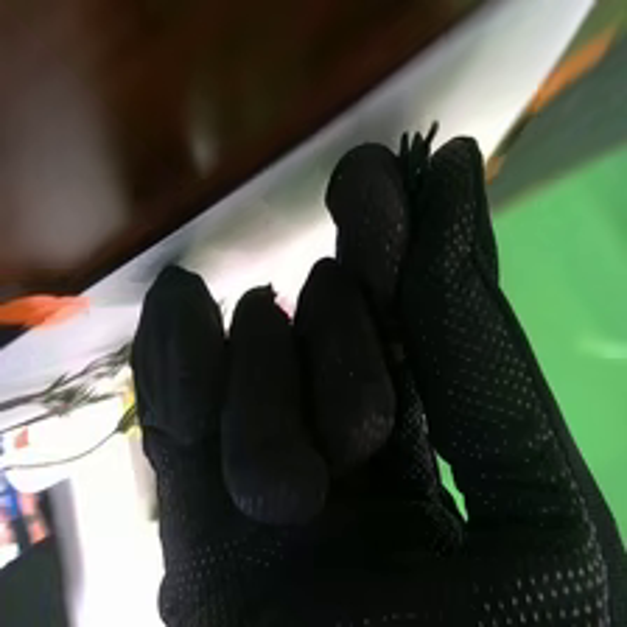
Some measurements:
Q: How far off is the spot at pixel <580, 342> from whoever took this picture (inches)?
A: 43.8 inches.
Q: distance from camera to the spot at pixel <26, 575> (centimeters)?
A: 63.6 centimeters.
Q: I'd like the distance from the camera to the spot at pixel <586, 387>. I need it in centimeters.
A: 111.1 centimeters.
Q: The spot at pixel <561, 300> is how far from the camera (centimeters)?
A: 112.4 centimeters.
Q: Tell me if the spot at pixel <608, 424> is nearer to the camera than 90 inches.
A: Yes.
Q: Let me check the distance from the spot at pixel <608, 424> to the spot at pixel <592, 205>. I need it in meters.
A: 0.434 meters.
